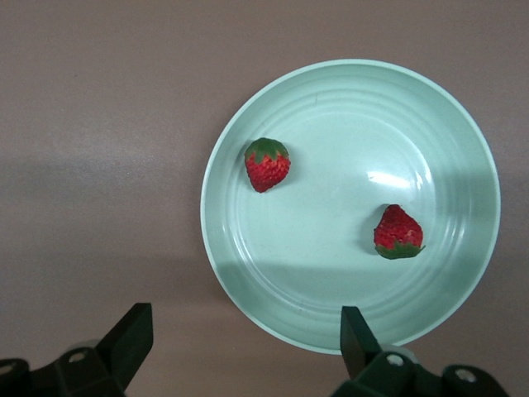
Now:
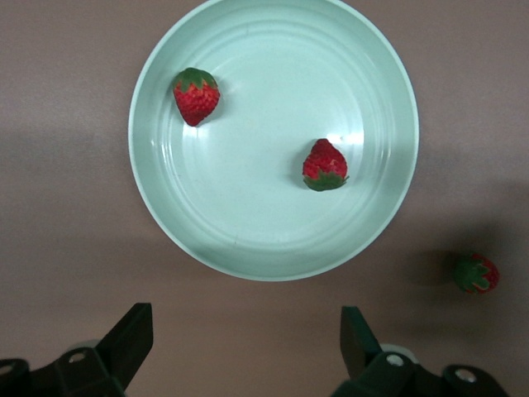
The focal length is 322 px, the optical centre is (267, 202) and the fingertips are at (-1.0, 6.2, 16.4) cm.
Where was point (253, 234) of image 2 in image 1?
[318, 301]
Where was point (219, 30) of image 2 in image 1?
[290, 100]
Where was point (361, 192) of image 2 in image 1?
[434, 258]
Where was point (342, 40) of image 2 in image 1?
[413, 106]
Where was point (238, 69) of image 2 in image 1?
[306, 136]
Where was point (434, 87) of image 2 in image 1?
[510, 148]
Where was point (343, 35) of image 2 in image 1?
[414, 102]
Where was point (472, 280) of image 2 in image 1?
out of view
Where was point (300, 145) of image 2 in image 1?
[369, 210]
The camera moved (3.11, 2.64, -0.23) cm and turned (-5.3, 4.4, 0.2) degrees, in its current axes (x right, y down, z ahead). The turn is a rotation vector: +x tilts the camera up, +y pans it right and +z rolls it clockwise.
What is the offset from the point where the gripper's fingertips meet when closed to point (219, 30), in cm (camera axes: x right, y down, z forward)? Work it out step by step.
Match in image 1: (290, 100)
Lens distortion: small
Corrected for the turn = (290, 100) rotated by (5.3, -4.4, -0.2) degrees = (265, 66)
Disparity in x = 265 - 219 = 46 px
Pixels from centre = 265 - 267 = -2 px
Depth = (focal length * move right - pixels from centre * move ahead) / disparity = (322 * 3.11 - (-2) * (-0.23)) / 46 = (1001.42 - 0.46) / 46 = 1000.96 / 46 = 21.8 cm
Right of the camera = (x - centre x) * depth / focal length = (219 - 267) * 21.8 / 322 = -3.2 cm
Down from the camera = (y - centre y) * depth / focal length = (30 - 202) * 21.8 / 322 = -11.6 cm
From the fingertips = (right, down, depth) - fingertips = (-3.2, -11.6, 21.8) - (-1.0, 6.2, 16.4) = (-2.2, -17.8, 5.4) cm
Between the fingers? no
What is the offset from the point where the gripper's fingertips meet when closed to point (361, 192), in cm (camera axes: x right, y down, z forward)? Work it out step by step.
Match in image 1: (434, 258)
Lens distortion: small
Corrected for the turn = (434, 258) rotated by (5.3, -4.4, -0.2) degrees = (402, 226)
Disparity in x = 402 - 361 = 41 px
Pixels from centre = 402 - 267 = 135 px
Depth = (focal length * move right - pixels from centre * move ahead) / disparity = (322 * 3.11 - 135 * (-0.23)) / 41 = (1001.42 - (-31.05)) / 41 = 1032.47 / 41 = 25.2 cm
Right of the camera = (x - centre x) * depth / focal length = (361 - 267) * 25.2 / 322 = 7.4 cm
Down from the camera = (y - centre y) * depth / focal length = (192 - 202) * 25.2 / 322 = -0.8 cm
From the fingertips = (right, down, depth) - fingertips = (7.4, -0.8, 25.2) - (-1.0, 6.2, 16.4) = (8.4, -7.0, 8.8) cm
Between the fingers? no
